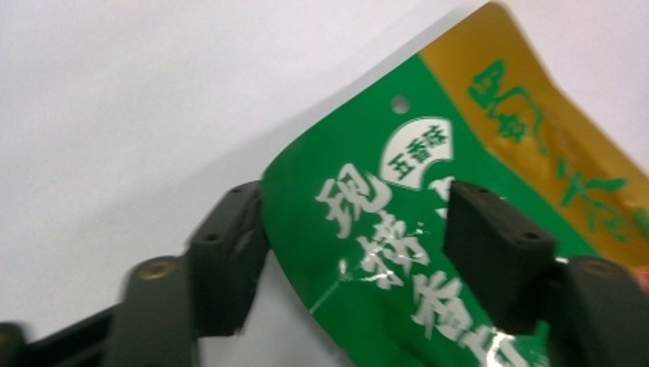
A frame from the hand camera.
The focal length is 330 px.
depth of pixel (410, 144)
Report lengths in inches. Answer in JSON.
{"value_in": 5.3}
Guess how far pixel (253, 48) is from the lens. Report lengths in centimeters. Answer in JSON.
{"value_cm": 15.1}
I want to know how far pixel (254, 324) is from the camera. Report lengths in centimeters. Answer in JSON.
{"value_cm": 12.1}
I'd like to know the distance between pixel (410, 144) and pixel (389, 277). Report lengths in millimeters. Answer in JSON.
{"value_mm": 53}
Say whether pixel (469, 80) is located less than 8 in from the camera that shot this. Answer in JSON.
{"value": true}
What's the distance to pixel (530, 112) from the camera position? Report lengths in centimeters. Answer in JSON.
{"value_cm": 15.4}
